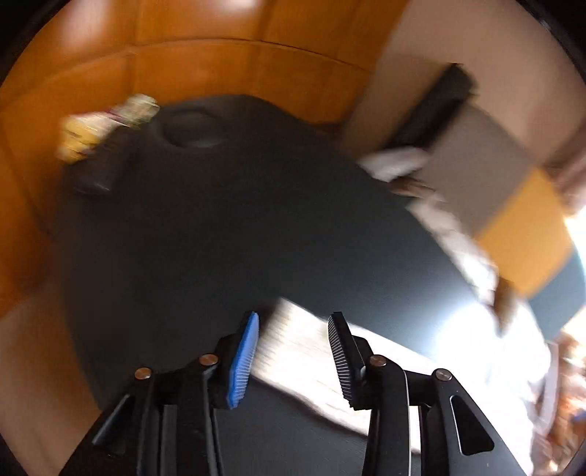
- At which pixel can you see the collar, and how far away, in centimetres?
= no collar in this image
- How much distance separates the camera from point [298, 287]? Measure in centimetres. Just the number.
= 23.9
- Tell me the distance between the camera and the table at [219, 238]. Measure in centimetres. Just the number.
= 24.0
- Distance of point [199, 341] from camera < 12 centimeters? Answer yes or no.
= no
